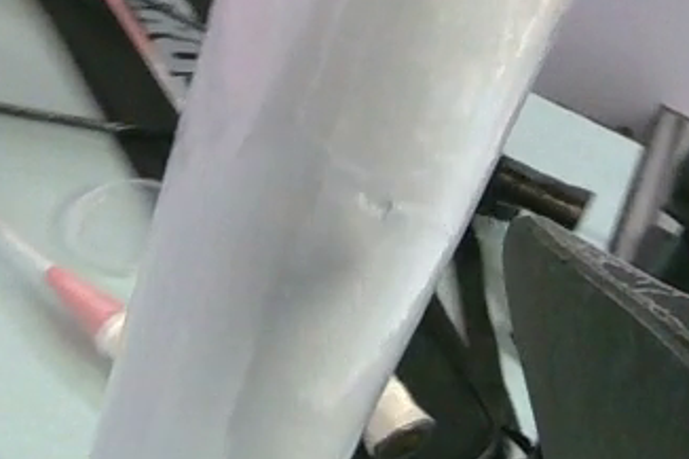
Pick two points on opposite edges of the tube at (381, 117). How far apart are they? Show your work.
Real span ≈ 5.5 cm
Opposite edges: (204, 48), (493, 162)
Span in the image = √((493 - 204)² + (162 - 48)²) = 311 px
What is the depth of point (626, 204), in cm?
65.8
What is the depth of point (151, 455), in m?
0.19
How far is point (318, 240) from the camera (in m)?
0.16
